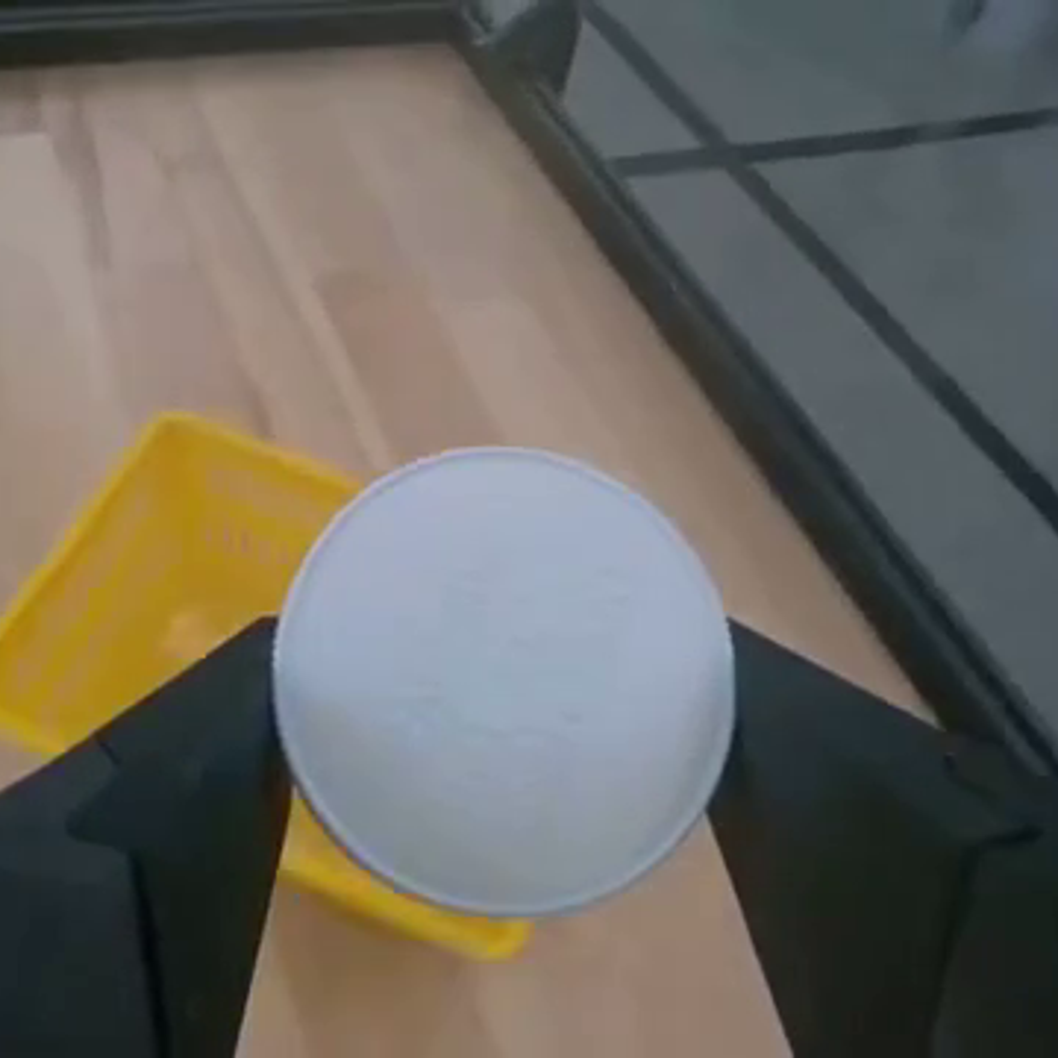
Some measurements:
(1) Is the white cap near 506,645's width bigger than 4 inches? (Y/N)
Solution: N
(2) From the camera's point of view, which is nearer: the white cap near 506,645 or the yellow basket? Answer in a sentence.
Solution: In the depth comparison of the white cap near 506,645 and the yellow basket, the closer one is the white cap.
